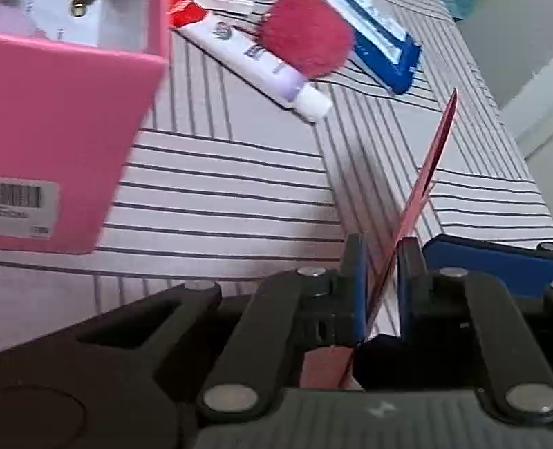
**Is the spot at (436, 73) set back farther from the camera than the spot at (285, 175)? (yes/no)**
yes

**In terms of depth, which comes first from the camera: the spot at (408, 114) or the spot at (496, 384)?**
the spot at (496, 384)

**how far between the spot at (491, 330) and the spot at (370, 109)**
269 mm

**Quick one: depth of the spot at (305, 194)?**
266 mm

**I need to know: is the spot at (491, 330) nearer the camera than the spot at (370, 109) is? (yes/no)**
yes

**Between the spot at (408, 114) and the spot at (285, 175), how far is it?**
131 mm

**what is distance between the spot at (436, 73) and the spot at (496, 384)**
384 mm

